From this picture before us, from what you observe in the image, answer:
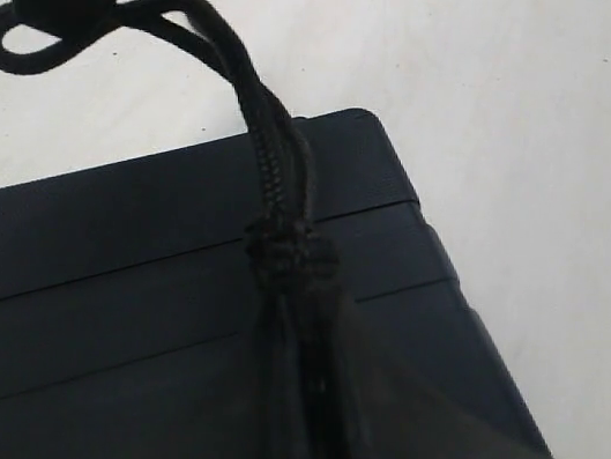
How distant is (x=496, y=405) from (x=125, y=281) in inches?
4.66

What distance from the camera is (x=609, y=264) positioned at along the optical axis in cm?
27.9

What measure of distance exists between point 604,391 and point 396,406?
0.210m

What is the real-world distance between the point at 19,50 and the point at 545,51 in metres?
0.360

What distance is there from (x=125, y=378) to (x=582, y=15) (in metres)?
0.381

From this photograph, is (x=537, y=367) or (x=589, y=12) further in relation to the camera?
(x=589, y=12)

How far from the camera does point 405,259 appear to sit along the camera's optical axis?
0.616 feet

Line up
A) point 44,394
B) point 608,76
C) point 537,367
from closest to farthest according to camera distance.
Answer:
point 44,394 → point 537,367 → point 608,76

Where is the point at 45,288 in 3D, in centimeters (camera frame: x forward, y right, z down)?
(18.6, -8.4, 1.9)

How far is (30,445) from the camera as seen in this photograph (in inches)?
6.26

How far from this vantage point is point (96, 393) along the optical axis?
16.6 centimetres

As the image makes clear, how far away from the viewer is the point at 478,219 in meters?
0.298

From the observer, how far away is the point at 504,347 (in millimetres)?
258

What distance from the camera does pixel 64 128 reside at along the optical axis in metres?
0.352

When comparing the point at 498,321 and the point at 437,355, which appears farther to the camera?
the point at 498,321

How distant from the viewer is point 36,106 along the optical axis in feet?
1.194

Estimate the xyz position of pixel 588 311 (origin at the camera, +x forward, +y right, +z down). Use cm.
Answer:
(26.6, 13.1, 3.8)

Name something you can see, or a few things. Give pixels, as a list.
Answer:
- thin braided black cord (274, 163)
